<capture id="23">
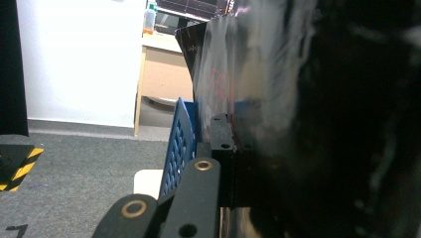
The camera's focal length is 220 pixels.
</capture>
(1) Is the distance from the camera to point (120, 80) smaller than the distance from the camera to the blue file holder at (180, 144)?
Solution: No.
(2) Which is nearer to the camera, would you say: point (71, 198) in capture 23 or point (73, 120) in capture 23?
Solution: Point (71, 198) in capture 23.
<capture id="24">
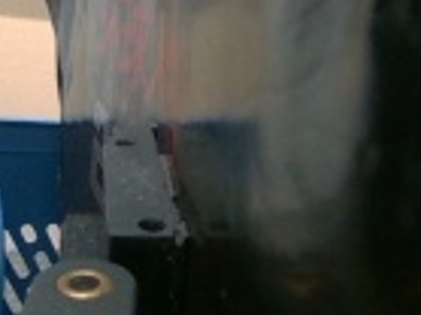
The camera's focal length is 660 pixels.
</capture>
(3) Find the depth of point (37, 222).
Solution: 0.26 meters.
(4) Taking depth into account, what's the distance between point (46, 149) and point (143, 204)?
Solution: 0.16 meters.
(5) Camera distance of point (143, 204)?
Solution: 0.09 meters.
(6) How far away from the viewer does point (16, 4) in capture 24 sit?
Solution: 1.44 meters.
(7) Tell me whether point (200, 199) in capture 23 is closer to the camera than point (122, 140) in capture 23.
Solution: Yes.
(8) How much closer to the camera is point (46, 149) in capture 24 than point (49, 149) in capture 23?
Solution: 1.08 meters.
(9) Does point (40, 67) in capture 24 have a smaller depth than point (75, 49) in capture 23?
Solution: No.
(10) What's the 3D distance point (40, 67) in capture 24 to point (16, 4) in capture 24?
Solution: 0.17 meters.
